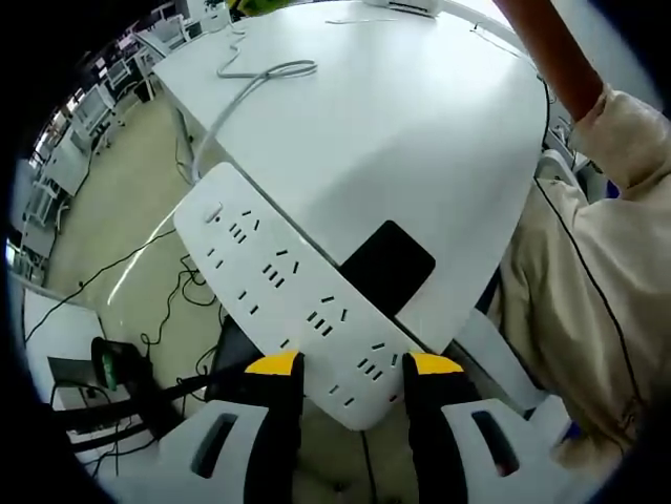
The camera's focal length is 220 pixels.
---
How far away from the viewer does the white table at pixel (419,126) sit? Around 19.9 cm.
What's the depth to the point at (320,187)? The camera is 17.2 cm from the point at (320,187).
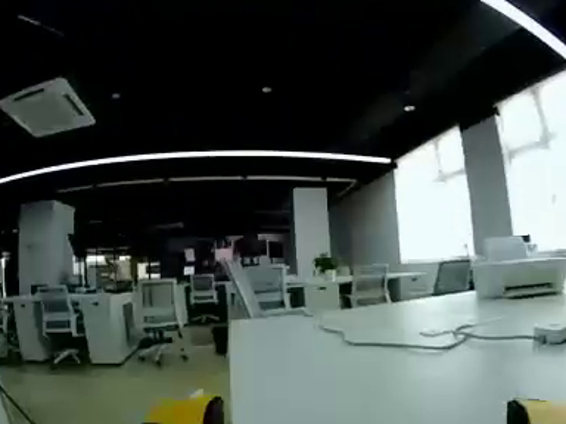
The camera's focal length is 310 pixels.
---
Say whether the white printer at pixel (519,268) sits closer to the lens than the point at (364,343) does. No
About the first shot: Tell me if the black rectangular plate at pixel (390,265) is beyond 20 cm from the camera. No
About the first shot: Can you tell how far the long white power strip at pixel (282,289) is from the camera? Around 13.6 cm.
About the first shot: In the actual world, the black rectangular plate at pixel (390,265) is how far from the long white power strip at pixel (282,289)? Just about 7.5 cm.
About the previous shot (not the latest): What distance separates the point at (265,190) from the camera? Somewhere near 17.2 cm.
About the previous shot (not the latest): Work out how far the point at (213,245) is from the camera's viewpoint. Approximately 14.7 cm.
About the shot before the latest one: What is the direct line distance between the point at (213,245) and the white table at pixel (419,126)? Looks like 22.9 cm.
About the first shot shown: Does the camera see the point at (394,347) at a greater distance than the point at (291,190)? No
